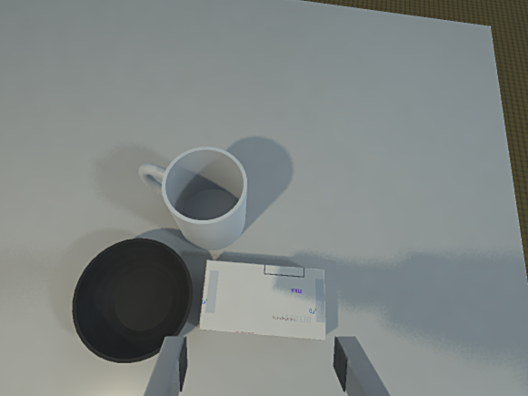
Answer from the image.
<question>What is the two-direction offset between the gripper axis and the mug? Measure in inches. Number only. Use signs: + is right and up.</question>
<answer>[-1.9, 1.8]</answer>
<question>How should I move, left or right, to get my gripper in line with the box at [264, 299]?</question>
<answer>right</answer>
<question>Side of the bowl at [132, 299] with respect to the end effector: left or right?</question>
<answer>left</answer>
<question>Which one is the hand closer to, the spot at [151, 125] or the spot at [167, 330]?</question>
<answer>spot at [167, 330]</answer>
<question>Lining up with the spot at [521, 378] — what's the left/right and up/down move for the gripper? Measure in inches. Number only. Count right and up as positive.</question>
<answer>[9.1, -3.9]</answer>
